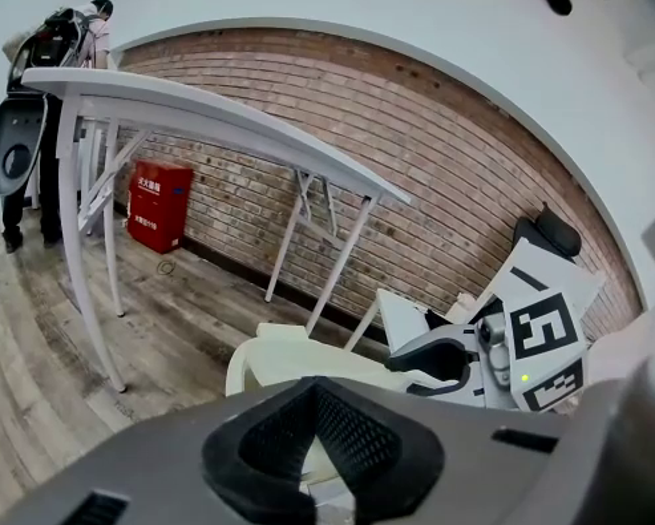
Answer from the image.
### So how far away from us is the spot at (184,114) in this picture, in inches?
Depth: 8.9 inches.

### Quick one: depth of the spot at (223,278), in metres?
The spot at (223,278) sits about 1.092 metres away.

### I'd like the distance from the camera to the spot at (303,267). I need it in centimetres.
Close to 111.1 centimetres.

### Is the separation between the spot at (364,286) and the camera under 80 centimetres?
no

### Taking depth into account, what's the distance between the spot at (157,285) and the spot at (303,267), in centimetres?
Straight line: 78.5 centimetres.

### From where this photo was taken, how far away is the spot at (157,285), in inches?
The camera is 31.6 inches from the spot at (157,285).

